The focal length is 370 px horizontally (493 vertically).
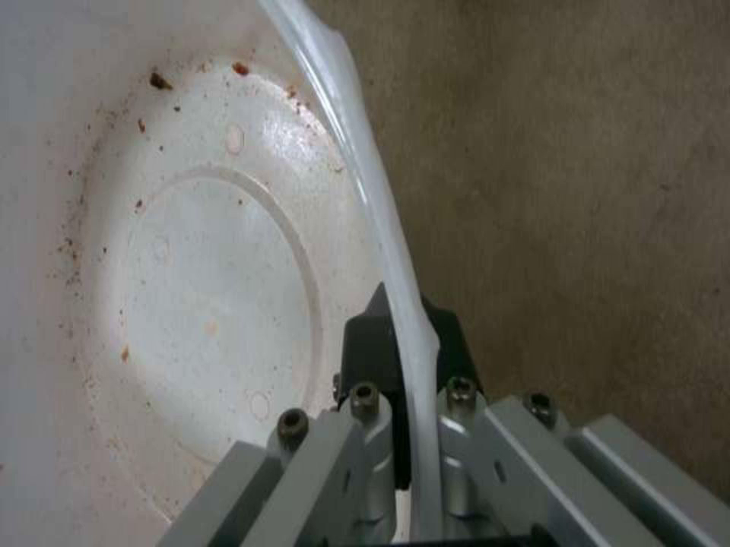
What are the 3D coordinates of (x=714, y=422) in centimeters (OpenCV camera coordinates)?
(60.1, 18.8, 63.1)

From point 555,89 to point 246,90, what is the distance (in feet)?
2.03

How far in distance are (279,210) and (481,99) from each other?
595 millimetres

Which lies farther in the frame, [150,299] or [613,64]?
[613,64]

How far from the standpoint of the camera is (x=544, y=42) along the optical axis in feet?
2.04

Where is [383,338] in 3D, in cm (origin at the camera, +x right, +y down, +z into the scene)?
(0.6, 1.5, 11.9)

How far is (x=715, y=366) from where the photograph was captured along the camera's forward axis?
615 millimetres

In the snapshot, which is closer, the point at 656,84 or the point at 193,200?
the point at 193,200

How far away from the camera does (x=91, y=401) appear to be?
0.21 meters

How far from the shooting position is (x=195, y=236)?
0.20 m

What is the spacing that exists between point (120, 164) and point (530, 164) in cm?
65.3

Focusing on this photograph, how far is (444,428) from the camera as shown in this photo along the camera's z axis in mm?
97

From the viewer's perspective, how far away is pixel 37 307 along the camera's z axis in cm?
19.5

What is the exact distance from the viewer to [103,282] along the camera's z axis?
210 millimetres

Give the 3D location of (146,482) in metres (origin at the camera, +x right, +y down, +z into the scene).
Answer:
(-0.126, 0.090, 0.211)

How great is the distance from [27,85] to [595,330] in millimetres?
795

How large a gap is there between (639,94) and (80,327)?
75.5 cm

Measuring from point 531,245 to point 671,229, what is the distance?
214 mm

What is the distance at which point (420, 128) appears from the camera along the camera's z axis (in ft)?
2.40

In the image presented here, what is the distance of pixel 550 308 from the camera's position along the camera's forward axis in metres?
0.71

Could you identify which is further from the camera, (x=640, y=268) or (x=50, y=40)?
(x=640, y=268)
